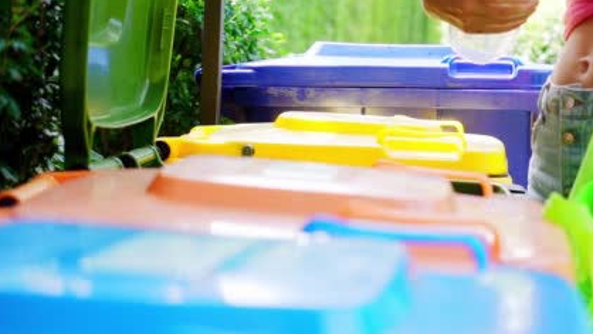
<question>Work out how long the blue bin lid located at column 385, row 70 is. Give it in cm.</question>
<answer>~76 cm</answer>
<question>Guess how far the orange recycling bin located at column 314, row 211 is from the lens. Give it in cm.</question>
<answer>~173 cm</answer>
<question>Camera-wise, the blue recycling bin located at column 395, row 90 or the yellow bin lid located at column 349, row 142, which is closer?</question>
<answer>the yellow bin lid</answer>
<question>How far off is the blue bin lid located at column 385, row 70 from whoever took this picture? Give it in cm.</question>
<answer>~324 cm</answer>
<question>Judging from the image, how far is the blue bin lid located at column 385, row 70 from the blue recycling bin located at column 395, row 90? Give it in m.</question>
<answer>~0.05 m</answer>
